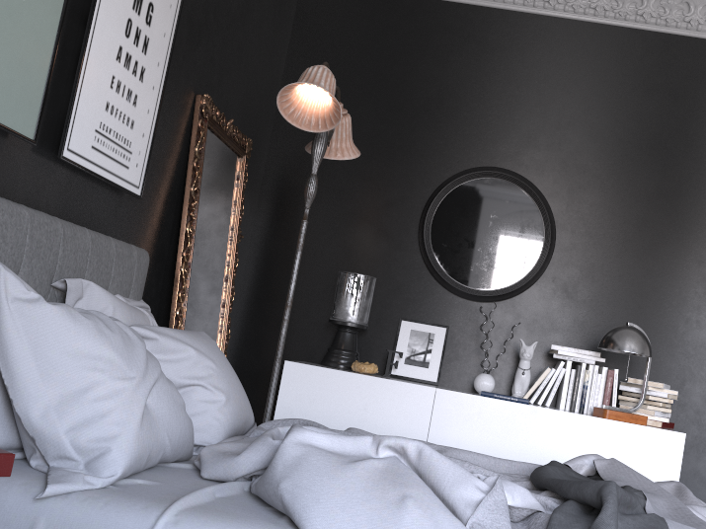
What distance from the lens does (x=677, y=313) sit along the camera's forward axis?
5660 millimetres

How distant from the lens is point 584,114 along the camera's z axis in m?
5.89

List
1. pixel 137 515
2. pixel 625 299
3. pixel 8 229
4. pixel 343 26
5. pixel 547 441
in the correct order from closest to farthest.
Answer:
pixel 137 515 → pixel 8 229 → pixel 547 441 → pixel 625 299 → pixel 343 26

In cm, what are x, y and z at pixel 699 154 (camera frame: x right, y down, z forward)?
(233, -74, 576)

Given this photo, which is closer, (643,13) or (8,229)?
(8,229)

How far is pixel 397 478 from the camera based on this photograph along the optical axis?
7.36ft

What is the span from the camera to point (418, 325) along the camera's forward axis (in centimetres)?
584

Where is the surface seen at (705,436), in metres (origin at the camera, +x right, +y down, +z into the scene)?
(2.29, 1.12, 5.55)

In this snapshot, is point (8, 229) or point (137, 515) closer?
point (137, 515)

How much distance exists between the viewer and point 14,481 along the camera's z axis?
2.17 metres

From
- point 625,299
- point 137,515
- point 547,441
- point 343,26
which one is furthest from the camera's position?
point 343,26

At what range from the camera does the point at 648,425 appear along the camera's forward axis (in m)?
5.17

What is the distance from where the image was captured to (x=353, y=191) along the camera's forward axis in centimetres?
604

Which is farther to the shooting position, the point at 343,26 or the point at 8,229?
the point at 343,26

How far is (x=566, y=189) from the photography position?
19.2 ft

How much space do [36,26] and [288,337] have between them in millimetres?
3349

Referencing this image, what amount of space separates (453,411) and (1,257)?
3046mm

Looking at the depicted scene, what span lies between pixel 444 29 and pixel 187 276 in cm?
273

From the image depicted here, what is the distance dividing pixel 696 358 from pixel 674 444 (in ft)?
2.89

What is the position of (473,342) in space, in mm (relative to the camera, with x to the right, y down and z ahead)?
(806, 525, 5812)

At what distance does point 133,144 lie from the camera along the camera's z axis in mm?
3836

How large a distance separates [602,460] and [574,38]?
348cm

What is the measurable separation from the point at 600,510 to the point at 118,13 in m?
2.57
